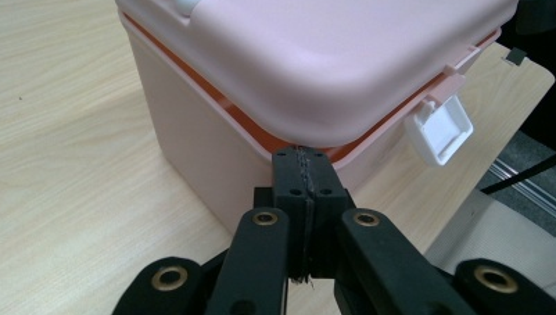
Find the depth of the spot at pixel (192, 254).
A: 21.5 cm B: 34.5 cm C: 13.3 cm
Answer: A
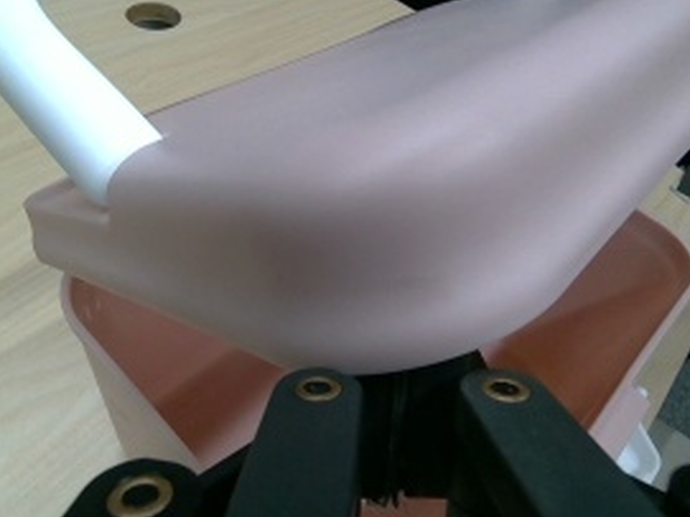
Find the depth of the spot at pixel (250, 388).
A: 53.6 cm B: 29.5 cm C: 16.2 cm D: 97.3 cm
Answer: B
